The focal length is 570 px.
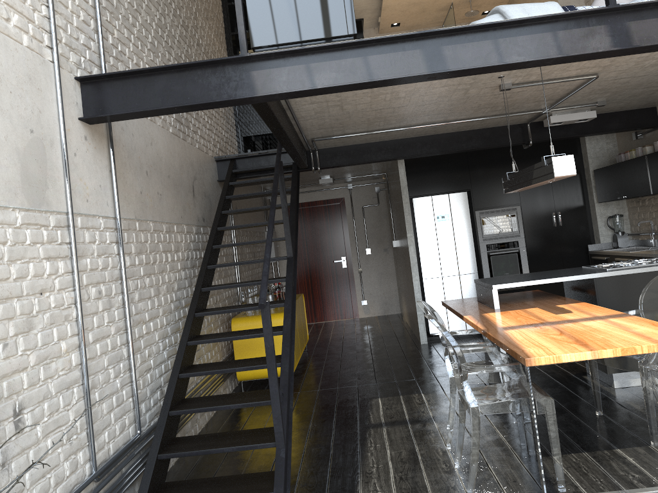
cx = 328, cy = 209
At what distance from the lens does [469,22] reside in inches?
415

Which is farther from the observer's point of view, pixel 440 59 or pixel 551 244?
pixel 551 244

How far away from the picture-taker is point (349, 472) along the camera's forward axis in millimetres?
3497

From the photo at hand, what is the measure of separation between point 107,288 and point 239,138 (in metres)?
4.84

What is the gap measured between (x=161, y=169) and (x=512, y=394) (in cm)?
300

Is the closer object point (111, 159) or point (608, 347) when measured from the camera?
point (608, 347)

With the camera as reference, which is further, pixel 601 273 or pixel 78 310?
pixel 601 273

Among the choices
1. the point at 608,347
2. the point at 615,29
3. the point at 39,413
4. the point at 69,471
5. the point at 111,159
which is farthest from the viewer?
the point at 111,159

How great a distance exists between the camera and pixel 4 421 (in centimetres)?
223

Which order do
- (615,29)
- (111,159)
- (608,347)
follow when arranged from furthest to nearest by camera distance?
(111,159), (615,29), (608,347)

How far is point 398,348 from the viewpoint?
23.5ft

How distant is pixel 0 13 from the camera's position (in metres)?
2.53

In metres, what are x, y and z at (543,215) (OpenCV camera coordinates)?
(2.78, 0.08, 7.38)

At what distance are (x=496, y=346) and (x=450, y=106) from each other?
7.59 feet

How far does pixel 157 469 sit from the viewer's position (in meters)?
3.11

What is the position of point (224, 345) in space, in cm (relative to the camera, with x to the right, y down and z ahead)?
(-106, 138, 579)

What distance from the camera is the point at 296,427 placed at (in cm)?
448

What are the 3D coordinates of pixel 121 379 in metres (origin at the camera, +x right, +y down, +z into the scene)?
(-1.20, 0.99, 3.30)

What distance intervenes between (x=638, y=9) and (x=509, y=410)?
2.29 meters

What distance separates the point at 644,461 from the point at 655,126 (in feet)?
13.8

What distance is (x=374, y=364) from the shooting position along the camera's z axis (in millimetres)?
6403

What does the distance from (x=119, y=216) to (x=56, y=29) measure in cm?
111

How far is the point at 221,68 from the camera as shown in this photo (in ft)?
10.5
